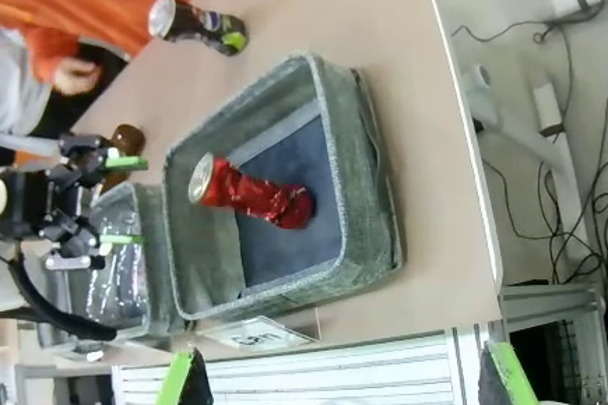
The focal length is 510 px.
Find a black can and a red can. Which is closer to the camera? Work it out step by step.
Black can: pixel (197, 24), depth ≈ 61.2 cm
Red can: pixel (249, 192), depth ≈ 50.7 cm
Comparison: 50.7 < 61.2
Closer to the camera: red can
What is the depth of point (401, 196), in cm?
48.4
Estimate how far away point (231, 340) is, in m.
0.561
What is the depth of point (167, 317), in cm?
66.5
